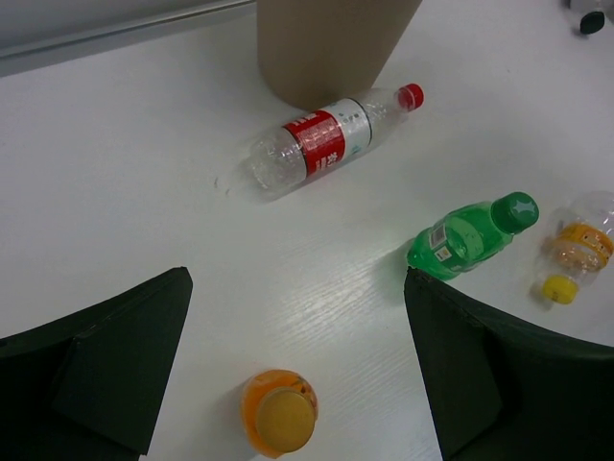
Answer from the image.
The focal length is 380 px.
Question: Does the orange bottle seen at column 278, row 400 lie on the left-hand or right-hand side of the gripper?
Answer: That's left.

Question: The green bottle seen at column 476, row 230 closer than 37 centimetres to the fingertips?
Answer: yep

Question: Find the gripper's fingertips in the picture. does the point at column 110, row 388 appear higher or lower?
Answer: The point at column 110, row 388 is lower in the picture.

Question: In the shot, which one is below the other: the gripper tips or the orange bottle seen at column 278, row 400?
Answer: In the shot, the orange bottle seen at column 278, row 400 is below the gripper tips.

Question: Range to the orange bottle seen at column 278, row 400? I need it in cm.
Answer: Somewhere near 25.0 centimetres.

